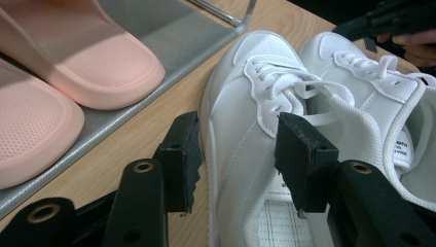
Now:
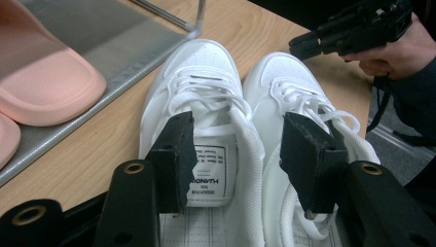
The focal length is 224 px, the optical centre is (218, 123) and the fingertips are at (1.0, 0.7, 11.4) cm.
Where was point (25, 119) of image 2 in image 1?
[88, 102]
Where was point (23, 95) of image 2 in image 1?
[87, 75]
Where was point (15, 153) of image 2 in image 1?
[79, 137]
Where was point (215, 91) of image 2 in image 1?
[300, 79]
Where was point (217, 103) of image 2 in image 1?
[306, 92]
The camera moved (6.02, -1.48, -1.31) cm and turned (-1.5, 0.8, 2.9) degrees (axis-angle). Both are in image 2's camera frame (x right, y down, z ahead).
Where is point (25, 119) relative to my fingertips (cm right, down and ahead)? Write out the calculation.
Same point in image 1: (88, 102)
Lens distortion: small
Without the rotation = (88, 102) rotated by (1.5, -0.8, -2.9) degrees = (82, 103)
Disparity in x = 82 - 25 = 57 px
Pixels from centre = 82 - 218 = -136 px
Depth = (focal length · move right - pixels from centre · move ahead) / disparity = (224 · 6.02 - (-136) · (-1.31)) / 57 = (1348.48 - 178.16) / 57 = 1170.32 / 57 = 20.5 cm
Right of the camera ≈ -17.9 cm
Down from the camera ≈ -0.4 cm
Offset = (right, down, depth) - fingertips = (-17.9, -0.4, 20.5) - (1.0, 0.7, 11.4) = (-18.9, -1.1, 9.1) cm
Is that point where the fingertips would close? no
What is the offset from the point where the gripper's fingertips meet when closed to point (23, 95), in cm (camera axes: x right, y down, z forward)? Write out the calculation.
Same point in image 1: (87, 75)
Lens distortion: small
Without the rotation = (87, 75) rotated by (1.5, -0.8, -2.9) degrees = (80, 75)
Disparity in x = 80 - 23 = 57 px
Pixels from centre = 80 - 218 = -138 px
Depth = (focal length · move right - pixels from centre · move ahead) / disparity = (224 · 6.02 - (-138) · (-1.31)) / 57 = (1348.48 - 180.78) / 57 = 1167.7 / 57 = 20.5 cm
Right of the camera ≈ -18.1 cm
Down from the camera ≈ -2.6 cm
Offset = (right, down, depth) - fingertips = (-18.1, -2.6, 20.5) - (1.0, 0.7, 11.4) = (-19.1, -3.3, 9.1) cm
Is that point where the fingertips would close? no
